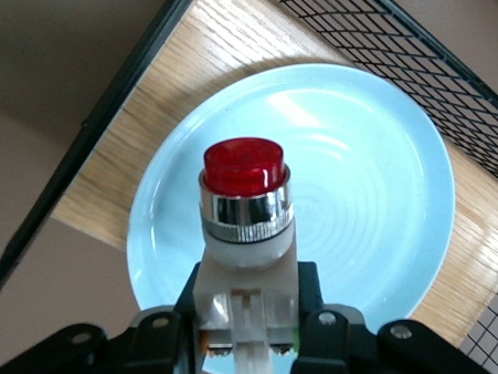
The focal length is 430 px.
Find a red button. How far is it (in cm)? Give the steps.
Pixel: (244, 188)
Endpoints: (204, 167), (287, 167)
Apparent size = 287 - 204 = 83 px
Physical size ≈ 2.4 cm
Depth = focal length × physical size / apparent size = 430 × 2.4 / 83 = 12.4 cm
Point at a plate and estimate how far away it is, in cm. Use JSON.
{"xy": [379, 176], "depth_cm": 25.6}
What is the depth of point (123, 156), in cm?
21.4
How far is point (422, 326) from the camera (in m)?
0.111
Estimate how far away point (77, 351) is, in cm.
10.3
